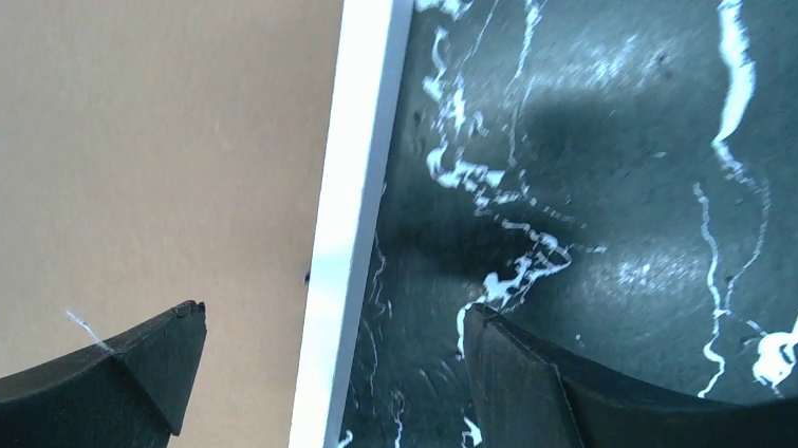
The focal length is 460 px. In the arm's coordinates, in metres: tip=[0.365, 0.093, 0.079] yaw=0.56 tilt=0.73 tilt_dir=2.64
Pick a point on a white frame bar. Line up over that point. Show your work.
White frame bar: at (374, 34)
Spot straight below the gripper: (393, 263)
Gap right in the image ≈ -0.003 m
Gap up in the image ≈ 0.093 m
Image right, in the arm's axes = (cos(yaw), sin(yaw)) = (cos(0.56), sin(0.56)) = (0.847, 0.531)
Image up, in the arm's axes = (-sin(yaw), cos(yaw)) = (-0.531, 0.847)
Move = gap right × image right + gap up × image up = -0.003 × (0.847, 0.531) + 0.093 × (-0.531, 0.847) = (-0.052, 0.077) m
Target = tip + move = (0.365, 0.093) + (-0.052, 0.077) = (0.313, 0.170) m
Distance to move = √((-0.052)² + 0.077²) = 0.093 m
Already lined up (within 0.02 m)? 0.093 ≥ 0.02, so no
